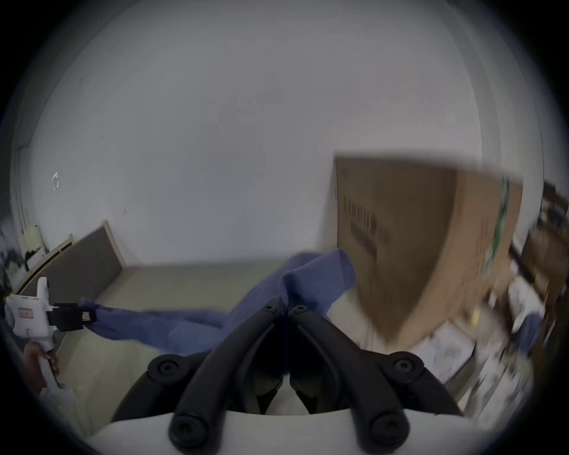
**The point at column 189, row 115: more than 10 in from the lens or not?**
yes

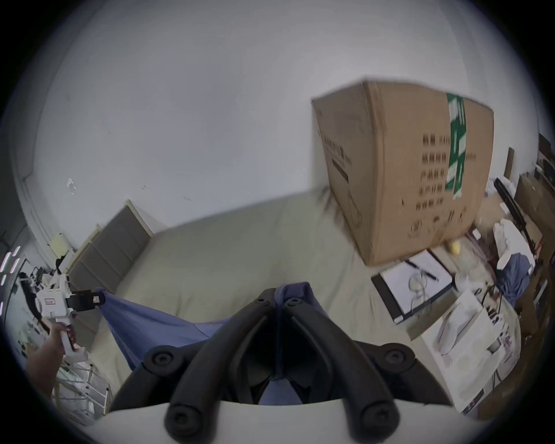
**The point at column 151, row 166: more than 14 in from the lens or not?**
yes

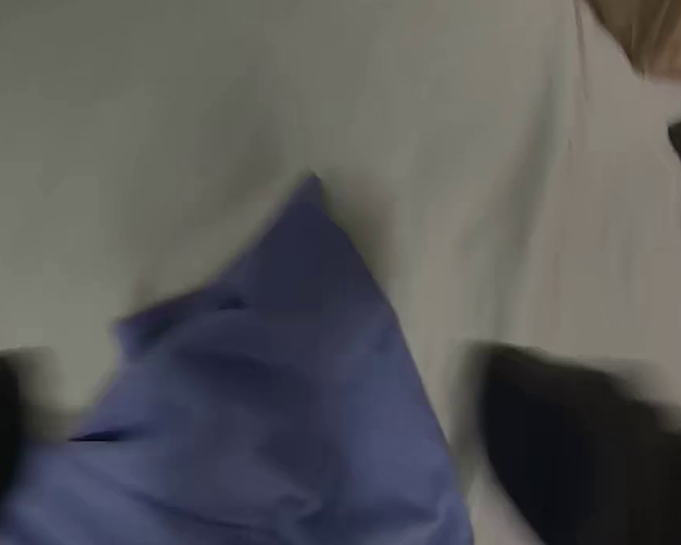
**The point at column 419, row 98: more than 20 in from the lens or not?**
no

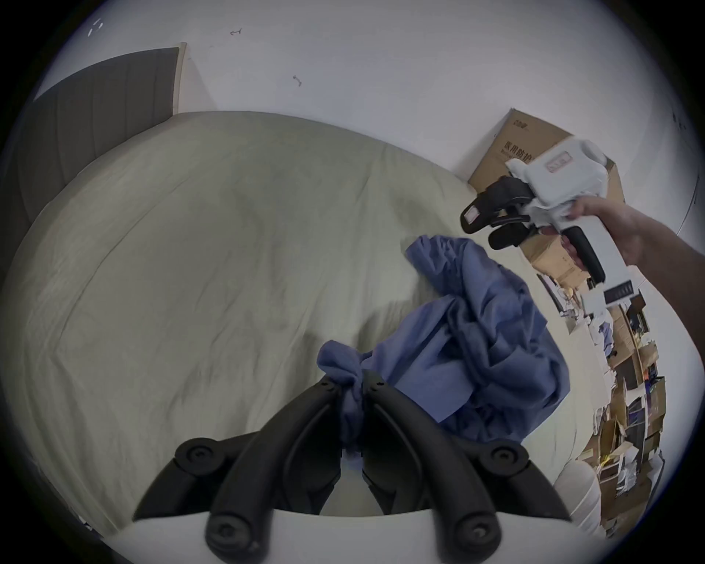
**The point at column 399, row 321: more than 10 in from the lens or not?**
no

